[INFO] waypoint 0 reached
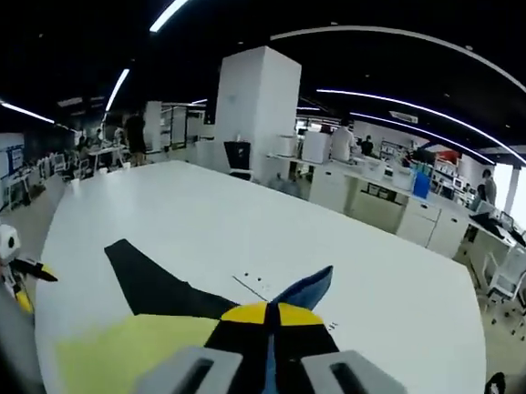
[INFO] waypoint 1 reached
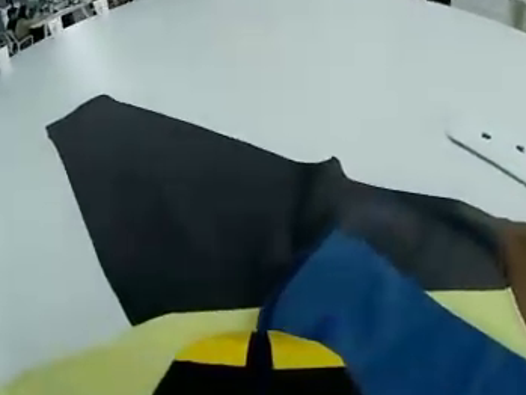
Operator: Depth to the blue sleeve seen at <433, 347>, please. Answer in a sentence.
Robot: Its depth is about 0.11 m.
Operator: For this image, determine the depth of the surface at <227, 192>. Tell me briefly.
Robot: 0.20 m.
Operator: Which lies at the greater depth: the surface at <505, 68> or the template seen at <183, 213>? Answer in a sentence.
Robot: The surface at <505, 68> is more distant.
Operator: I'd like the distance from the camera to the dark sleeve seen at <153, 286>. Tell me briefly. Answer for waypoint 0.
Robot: 0.35 m from the camera.
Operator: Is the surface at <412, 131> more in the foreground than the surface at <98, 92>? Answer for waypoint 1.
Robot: yes
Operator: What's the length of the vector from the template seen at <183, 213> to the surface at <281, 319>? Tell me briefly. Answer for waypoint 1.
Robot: roughly 0.09 m
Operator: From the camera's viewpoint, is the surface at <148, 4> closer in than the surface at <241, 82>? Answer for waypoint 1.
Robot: no
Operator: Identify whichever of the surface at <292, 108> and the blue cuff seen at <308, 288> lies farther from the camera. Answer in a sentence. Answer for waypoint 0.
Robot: The surface at <292, 108> sits farther back.
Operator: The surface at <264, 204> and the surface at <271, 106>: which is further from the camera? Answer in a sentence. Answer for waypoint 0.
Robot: The surface at <271, 106> is further away.
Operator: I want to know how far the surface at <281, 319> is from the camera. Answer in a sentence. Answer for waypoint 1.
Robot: Its depth is about 0.13 m.
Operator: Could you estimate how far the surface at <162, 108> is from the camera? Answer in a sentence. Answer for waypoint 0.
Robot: The depth is 5.23 m.
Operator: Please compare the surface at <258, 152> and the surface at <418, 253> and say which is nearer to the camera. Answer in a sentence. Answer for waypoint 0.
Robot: The nearer one is the surface at <418, 253>.
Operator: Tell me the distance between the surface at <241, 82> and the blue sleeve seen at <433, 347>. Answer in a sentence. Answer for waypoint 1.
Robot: The distance is about 0.30 m.
